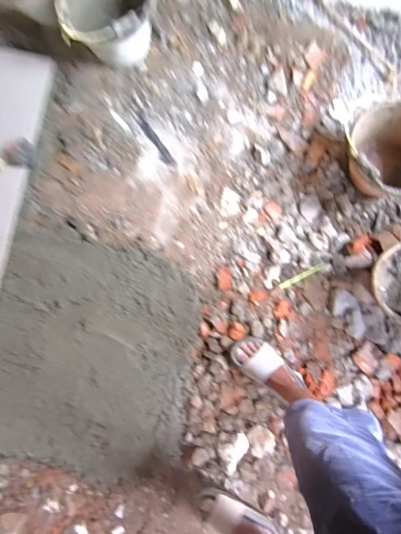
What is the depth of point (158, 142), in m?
1.197
